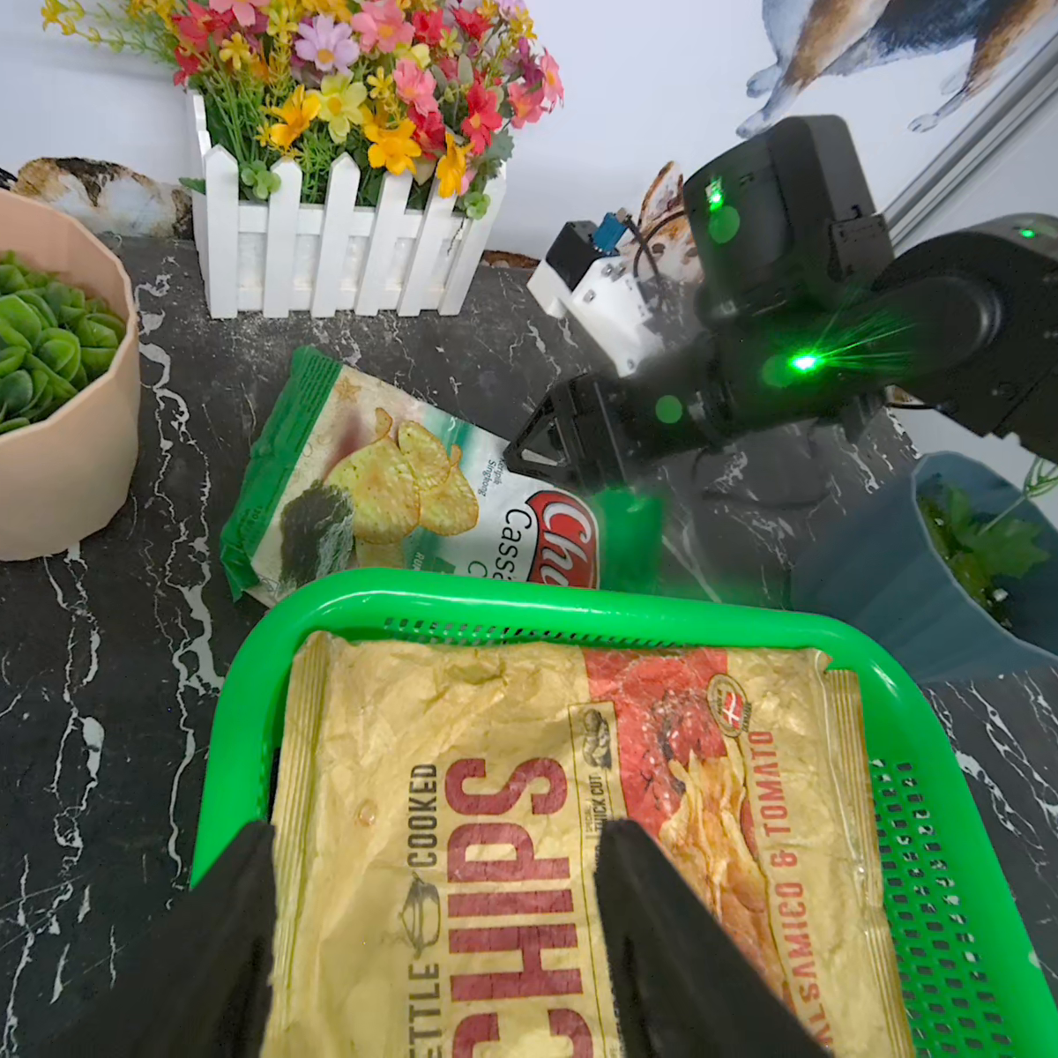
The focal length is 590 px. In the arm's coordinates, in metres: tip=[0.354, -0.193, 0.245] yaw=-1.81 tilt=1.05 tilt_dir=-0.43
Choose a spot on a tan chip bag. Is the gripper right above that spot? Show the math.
Tan chip bag: at (461, 758)
Going straight down, the gripper lands at: (315, 883)
Gap right in the picture: about 0.057 m
Gap up in the picture: about 0.045 m
Picture right, in the arm's axes = (cos(yaw), sin(yaw)) = (cos(-1.81), sin(-1.81)) = (-0.237, -0.972)
Picture up, in the arm's axes = (-sin(yaw), cos(yaw)) = (0.972, -0.237)
Move = gap right * picture right + gap up * picture up = 0.057 * (-0.237, -0.972) + 0.045 * (0.972, -0.237) = (0.030, -0.066) m
Target = tip + move = (0.354, -0.193) + (0.030, -0.066) = (0.384, -0.259) m
Length of the move = sqrt(0.030^2 + (-0.066)^2) = 0.072 m
Lined up (within 0.02 m)? 0.072 >= 0.02, so no
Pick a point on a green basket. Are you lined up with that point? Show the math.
Green basket: at (979, 1001)
Going straight down, the gripper lands at: (315, 883)
Gap right in the picture: about 0.311 m
Gap up in the picture: about -0.043 m
Picture right, in the arm's axes = (cos(yaw), sin(yaw)) = (cos(-1.81), sin(-1.81)) = (-0.237, -0.972)
Picture up, in the arm's axes = (-sin(yaw), cos(yaw)) = (0.972, -0.237)
Move = gap right * picture right + gap up * picture up = 0.311 * (-0.237, -0.972) + (-0.043) * (0.972, -0.237) = (-0.116, -0.292) m
Target = tip + move = (0.354, -0.193) + (-0.116, -0.292) = (0.238, -0.485) m
Length of the move = sqrt((-0.116)^2 + (-0.292)^2) = 0.314 m
Lined up (within 0.02 m)? 0.314 >= 0.02, so no
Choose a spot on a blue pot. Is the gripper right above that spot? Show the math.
Blue pot: at (873, 575)
Going straight down, the gripper lands at: (315, 883)
Gap right in the picture: about 0.337 m
Gap up in the picture: about 0.164 m
Picture right, in the arm's axes = (cos(yaw), sin(yaw)) = (cos(-1.81), sin(-1.81)) = (-0.237, -0.972)
Picture up, in the arm's axes = (-sin(yaw), cos(yaw)) = (0.972, -0.237)
Move = gap right * picture right + gap up * picture up = 0.337 * (-0.237, -0.972) + 0.164 * (0.972, -0.237) = (0.080, -0.366) m
Target = tip + move = (0.354, -0.193) + (0.080, -0.366) = (0.434, -0.559) m
Length of the move = sqrt(0.080^2 + (-0.366)^2) = 0.375 m
Lined up (within 0.02 m)? 0.375 >= 0.02, so no
